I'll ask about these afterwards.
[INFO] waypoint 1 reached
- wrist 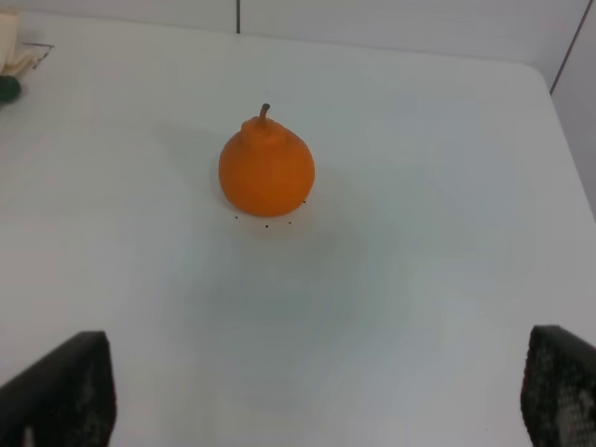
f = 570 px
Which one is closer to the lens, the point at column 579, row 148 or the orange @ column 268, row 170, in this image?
orange @ column 268, row 170
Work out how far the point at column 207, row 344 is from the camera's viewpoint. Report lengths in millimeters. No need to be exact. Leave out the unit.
414
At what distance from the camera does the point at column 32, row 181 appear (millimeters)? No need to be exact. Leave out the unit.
515
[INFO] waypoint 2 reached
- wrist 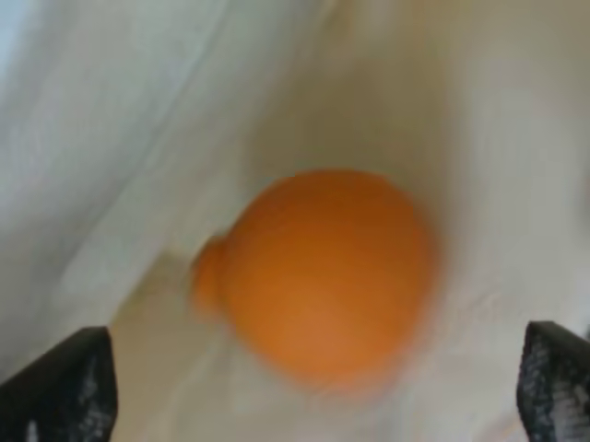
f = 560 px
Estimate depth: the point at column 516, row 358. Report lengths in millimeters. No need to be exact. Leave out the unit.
228
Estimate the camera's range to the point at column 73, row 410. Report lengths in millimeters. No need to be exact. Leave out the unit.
99
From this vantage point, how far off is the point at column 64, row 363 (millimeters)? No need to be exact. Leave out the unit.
98
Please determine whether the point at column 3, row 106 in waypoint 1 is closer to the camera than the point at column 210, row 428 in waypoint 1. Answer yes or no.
no
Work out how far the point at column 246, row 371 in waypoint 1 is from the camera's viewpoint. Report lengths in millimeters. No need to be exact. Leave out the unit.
401
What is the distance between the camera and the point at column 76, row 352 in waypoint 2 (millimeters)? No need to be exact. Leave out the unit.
102
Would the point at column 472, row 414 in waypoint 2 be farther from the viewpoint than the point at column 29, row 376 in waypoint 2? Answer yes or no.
yes
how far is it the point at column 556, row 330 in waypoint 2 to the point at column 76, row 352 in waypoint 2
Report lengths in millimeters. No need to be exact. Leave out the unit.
92
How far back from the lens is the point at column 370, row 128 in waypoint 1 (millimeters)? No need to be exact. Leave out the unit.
594
